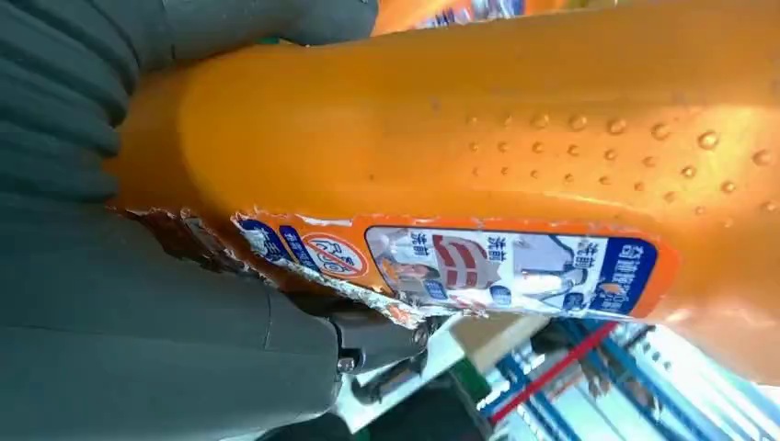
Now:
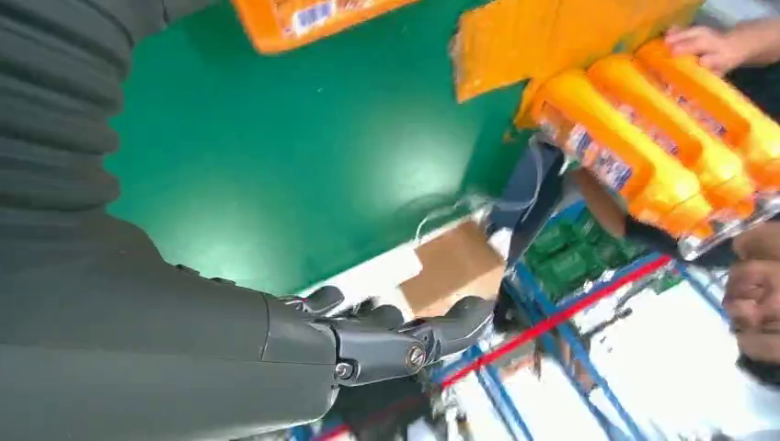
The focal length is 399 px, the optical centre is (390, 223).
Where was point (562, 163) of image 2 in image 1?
hidden
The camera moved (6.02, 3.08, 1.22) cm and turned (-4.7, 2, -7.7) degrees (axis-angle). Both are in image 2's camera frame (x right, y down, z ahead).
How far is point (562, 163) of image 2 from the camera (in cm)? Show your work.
In image 1: hidden, so can't triangulate
Depth ≈ 65.6 cm
